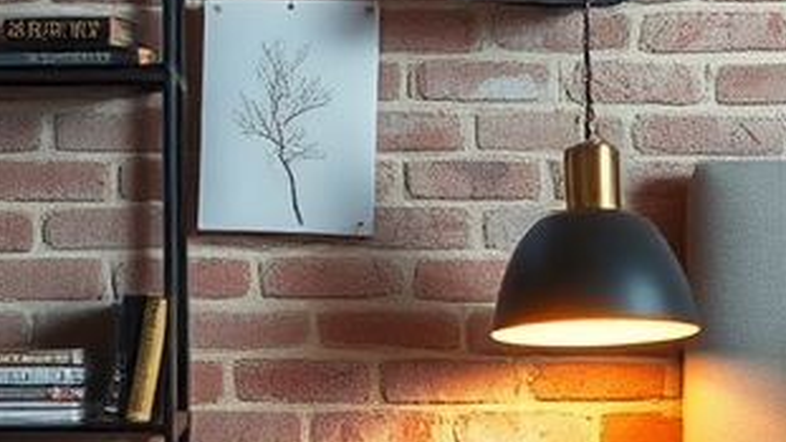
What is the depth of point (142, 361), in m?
4.117
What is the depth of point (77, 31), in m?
4.105
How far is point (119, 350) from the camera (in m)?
4.133
